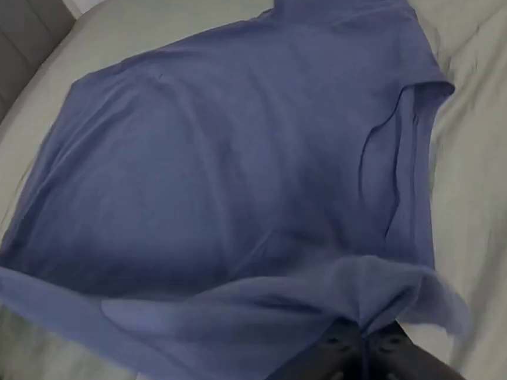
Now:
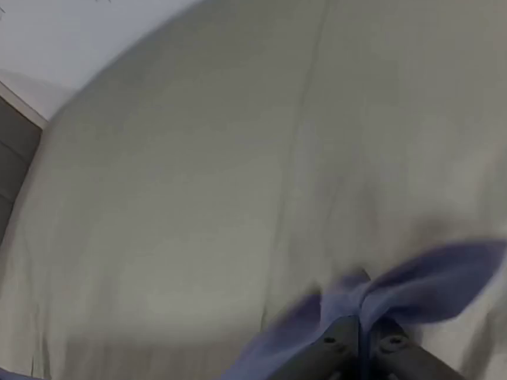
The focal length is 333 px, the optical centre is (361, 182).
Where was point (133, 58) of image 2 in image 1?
out of view
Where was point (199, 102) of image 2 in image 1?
out of view
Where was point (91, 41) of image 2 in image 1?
out of view
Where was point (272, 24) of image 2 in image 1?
out of view
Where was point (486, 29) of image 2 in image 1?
out of view
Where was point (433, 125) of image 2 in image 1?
out of view
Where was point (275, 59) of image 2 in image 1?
out of view
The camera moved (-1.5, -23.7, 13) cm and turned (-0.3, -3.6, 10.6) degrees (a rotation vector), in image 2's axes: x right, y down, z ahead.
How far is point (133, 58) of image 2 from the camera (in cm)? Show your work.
In image 1: out of view, so can't triangulate
Estimated depth ≈ 66.5 cm
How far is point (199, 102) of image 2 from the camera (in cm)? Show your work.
In image 1: out of view, so can't triangulate
Estimated depth ≈ 42.3 cm
